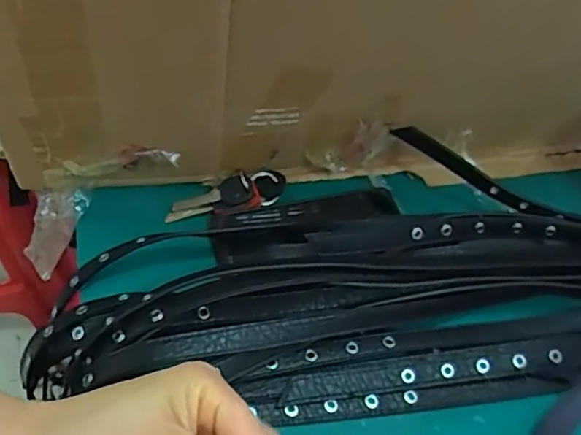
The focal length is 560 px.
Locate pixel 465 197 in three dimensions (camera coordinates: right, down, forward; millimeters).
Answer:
(167, -19, 540)

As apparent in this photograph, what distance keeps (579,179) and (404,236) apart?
234 millimetres

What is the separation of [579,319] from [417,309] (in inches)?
5.77

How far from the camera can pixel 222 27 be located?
1.195ft

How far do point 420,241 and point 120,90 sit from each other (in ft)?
0.85

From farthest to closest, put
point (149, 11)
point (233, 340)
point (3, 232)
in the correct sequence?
point (3, 232)
point (233, 340)
point (149, 11)

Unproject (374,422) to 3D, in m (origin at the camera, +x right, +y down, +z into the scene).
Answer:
(0.059, 0.145, 0.400)

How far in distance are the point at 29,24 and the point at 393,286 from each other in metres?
0.31

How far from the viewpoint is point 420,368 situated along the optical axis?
42.0 cm

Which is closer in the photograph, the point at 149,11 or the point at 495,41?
the point at 149,11

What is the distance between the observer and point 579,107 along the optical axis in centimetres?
52.7

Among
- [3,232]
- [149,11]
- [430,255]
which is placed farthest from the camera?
[3,232]

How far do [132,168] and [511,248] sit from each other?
1.055 feet

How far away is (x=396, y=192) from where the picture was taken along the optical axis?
0.54 metres

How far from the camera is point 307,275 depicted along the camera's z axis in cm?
41.3

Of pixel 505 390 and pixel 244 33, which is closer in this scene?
pixel 244 33

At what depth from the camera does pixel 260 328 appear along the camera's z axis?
0.40m

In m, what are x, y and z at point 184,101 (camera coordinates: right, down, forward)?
(-0.078, -0.085, 0.416)

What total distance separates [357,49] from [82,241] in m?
0.27

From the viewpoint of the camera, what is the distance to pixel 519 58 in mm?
438

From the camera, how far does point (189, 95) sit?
412 millimetres

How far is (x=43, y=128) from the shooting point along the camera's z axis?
16.41 inches

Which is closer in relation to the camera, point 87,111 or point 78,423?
point 78,423
